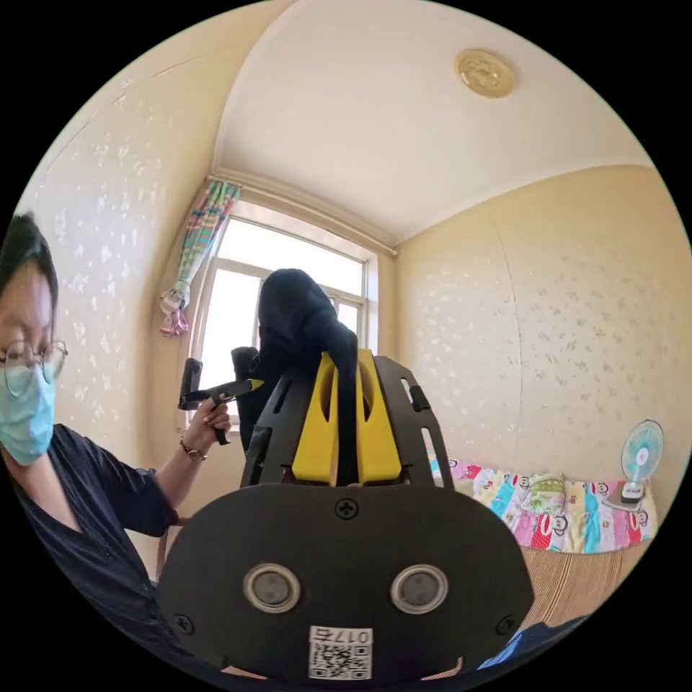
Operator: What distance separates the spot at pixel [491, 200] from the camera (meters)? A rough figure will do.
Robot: 1.5
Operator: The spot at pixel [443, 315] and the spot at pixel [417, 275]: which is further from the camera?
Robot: spot at pixel [417, 275]
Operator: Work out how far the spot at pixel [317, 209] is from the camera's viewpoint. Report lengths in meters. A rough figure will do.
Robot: 1.9
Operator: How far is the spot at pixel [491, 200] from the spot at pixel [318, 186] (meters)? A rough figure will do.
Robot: 2.0
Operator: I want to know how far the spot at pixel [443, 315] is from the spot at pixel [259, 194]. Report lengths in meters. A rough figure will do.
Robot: 2.3
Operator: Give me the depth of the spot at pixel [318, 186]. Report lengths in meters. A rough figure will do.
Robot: 1.8
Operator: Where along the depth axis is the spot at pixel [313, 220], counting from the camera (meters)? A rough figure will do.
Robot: 1.9
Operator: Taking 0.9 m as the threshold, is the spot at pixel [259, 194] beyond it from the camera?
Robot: Yes
